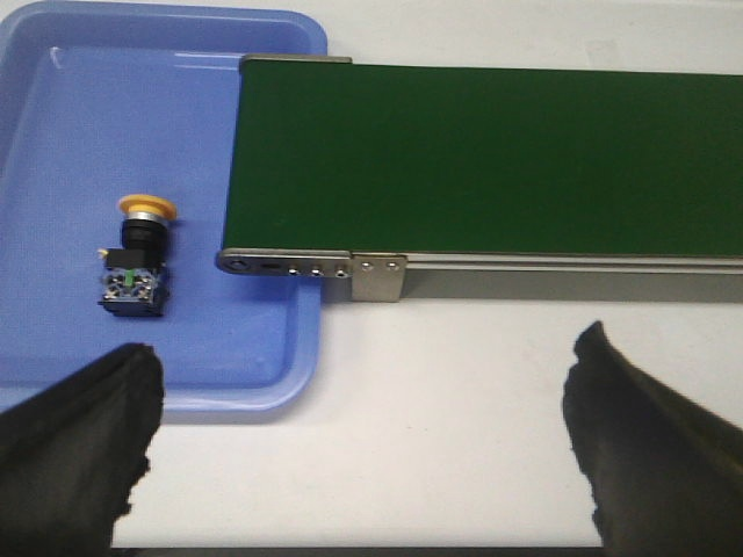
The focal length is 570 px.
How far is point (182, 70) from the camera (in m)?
0.48
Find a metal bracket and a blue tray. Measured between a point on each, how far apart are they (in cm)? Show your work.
Metal bracket: at (377, 279), depth ~ 36.1 cm
Blue tray: at (120, 92), depth ~ 46.5 cm
Gap across the image ~ 25.4 cm
Depth gap = 46.5 - 36.1 = 10.4 cm
Total distance = sqrt(gap across the image**2 + depth gap**2) = sqrt(25.4**2 + 10.4**2) = 27.4 cm
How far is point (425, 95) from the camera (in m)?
0.39
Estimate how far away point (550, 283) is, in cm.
41.1
